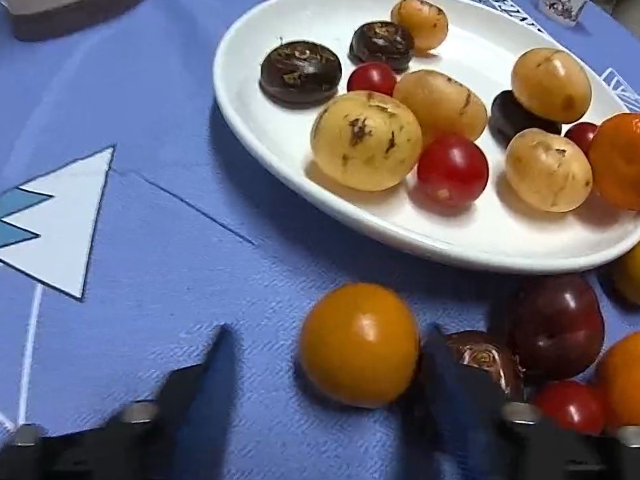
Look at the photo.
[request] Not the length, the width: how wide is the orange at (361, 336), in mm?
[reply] 36mm
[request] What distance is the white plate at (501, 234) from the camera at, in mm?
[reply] 173mm
